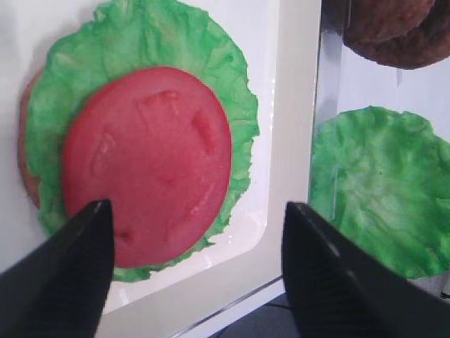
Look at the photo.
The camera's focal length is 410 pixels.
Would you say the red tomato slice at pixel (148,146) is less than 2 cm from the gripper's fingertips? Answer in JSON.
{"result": false}
